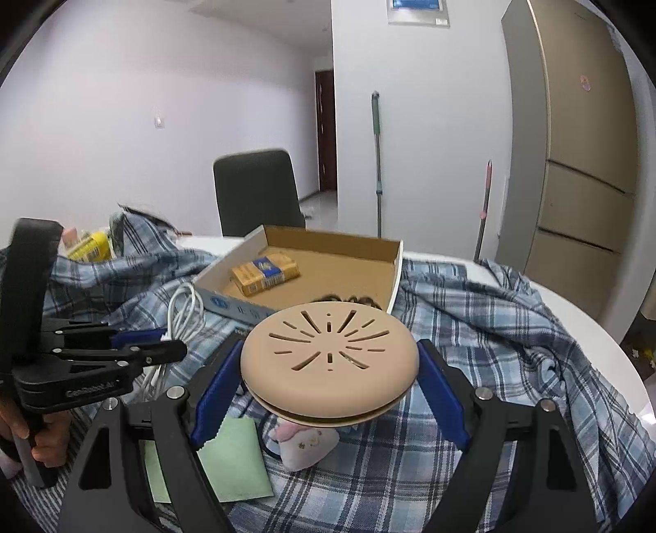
what is distance of the surface at x=377, y=406 to the camera
(Unit: cm)

7.9 cm

What's the distance to the surface at x=145, y=190 from the camera position in cm?

138.4 cm

What's the straight distance from the surface at x=361, y=112 over to the surface at x=199, y=263 in cm?

120.4 cm

distance from camera to the surface at x=263, y=134 in cm?

252.6 cm

What's the z-distance of the surface at x=361, y=112 from the camera in cm?

113.3 cm

If I drew a straight line from the surface at x=356, y=288 to the surface at x=377, y=406, how long would it be in cm?

26.1 cm

Quick one: the surface at x=354, y=486 nearer the lens than the surface at x=356, y=288? Return a boolean.

true

